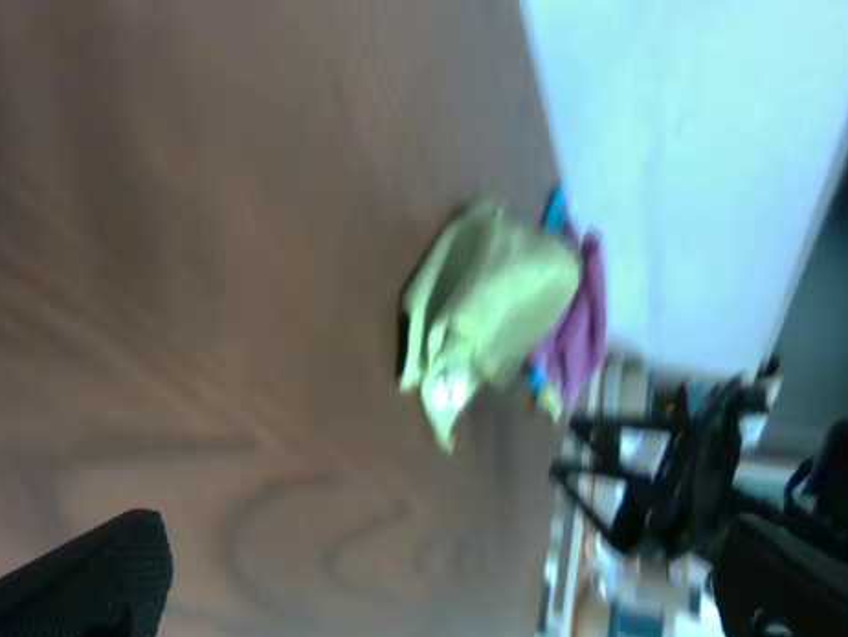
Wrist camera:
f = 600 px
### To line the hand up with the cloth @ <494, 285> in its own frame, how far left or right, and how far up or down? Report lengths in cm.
Right by 4.0 cm, down by 8.1 cm.

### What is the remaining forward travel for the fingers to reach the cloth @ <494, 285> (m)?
Approximately 0.314 m.

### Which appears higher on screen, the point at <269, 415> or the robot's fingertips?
The point at <269, 415>.

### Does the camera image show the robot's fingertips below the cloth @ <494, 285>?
Yes.

